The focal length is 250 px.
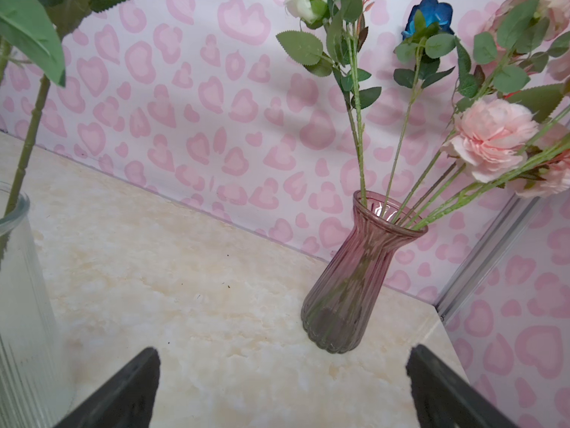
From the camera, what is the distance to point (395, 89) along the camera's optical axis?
46.4 centimetres

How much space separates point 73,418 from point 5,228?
0.130 m

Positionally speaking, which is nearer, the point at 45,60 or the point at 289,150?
the point at 45,60

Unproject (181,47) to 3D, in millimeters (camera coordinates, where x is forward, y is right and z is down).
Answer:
(498, -205, -306)

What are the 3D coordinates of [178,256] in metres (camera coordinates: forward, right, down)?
(0.439, -0.187, 0.070)

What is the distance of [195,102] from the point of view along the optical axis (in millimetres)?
531

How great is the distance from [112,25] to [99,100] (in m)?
0.146

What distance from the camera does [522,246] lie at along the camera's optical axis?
472 millimetres

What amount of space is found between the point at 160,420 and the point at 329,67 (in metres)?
0.411

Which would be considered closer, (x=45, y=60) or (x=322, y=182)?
(x=45, y=60)

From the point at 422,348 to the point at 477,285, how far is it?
586mm

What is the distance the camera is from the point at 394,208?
35.3cm

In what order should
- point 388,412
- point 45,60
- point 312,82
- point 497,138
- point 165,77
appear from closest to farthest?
point 45,60, point 497,138, point 388,412, point 312,82, point 165,77

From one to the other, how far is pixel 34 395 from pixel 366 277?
331 millimetres

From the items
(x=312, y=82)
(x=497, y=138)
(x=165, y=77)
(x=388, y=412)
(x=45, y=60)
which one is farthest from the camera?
(x=165, y=77)

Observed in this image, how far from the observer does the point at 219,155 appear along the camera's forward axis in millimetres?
562

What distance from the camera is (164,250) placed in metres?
0.443

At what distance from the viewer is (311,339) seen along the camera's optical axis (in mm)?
382

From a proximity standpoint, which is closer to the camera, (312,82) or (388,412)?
(388,412)

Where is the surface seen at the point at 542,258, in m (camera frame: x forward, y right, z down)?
(0.433, 0.439, 0.070)

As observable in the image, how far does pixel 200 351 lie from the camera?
0.316m

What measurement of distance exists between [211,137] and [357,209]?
1.234 feet

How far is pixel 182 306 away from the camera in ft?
1.190
